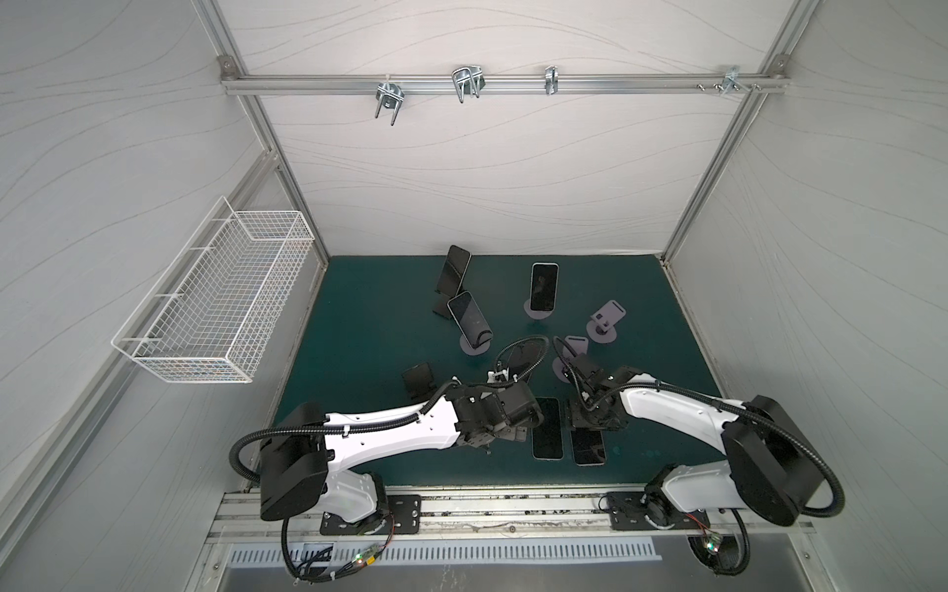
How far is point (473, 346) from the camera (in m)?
0.954
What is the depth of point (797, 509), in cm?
42.4
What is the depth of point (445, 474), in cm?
80.8
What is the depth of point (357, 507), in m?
0.596
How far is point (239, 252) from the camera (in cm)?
79.1
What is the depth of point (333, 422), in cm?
44.9
